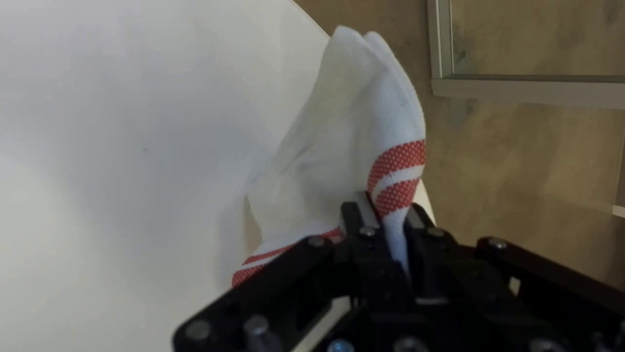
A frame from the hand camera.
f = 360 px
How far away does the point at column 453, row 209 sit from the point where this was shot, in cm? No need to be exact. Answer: About 149 cm.
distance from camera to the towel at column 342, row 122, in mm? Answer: I'd say 184 mm.
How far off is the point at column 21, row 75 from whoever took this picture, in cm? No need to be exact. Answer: The point at column 21, row 75 sits about 18 cm away.
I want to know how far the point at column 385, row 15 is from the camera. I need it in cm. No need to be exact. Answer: Roughly 113 cm.
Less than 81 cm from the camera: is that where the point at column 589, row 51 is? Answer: No.
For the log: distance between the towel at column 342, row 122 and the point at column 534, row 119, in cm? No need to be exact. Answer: Around 177 cm, point to point.
